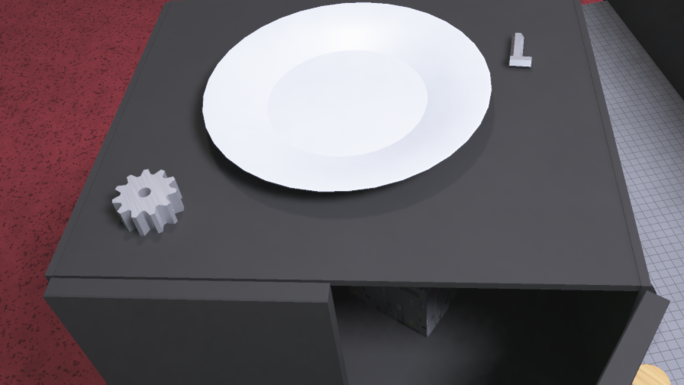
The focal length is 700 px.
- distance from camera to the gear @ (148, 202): 0.446 meters.
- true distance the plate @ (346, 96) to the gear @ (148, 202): 0.166 meters.
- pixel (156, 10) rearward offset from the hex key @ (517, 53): 2.087 meters.
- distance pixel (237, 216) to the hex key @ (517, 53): 0.246 meters.
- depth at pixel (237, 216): 0.456 meters.
